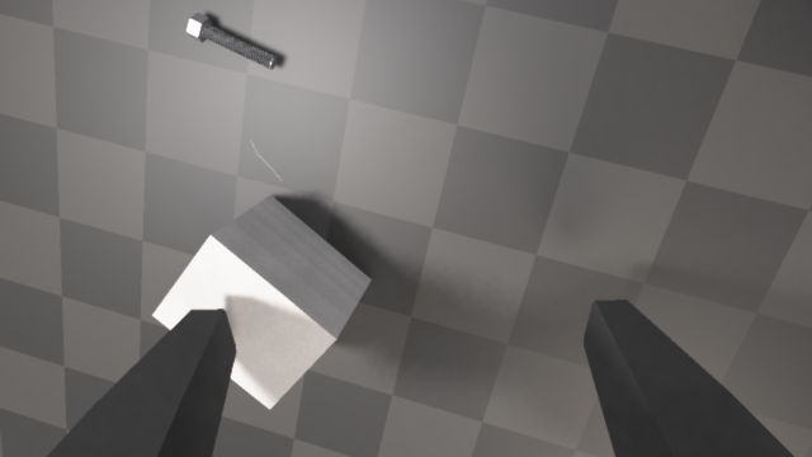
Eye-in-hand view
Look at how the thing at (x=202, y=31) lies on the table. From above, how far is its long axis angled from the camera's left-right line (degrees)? 24
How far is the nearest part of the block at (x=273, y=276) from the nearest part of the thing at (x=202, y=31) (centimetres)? 2.8
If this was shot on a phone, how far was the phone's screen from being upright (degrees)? 67
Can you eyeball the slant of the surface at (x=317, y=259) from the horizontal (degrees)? 90
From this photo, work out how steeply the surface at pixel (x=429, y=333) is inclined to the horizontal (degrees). 0
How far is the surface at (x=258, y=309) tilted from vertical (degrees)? 90
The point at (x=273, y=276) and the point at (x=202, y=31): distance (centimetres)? 5.3
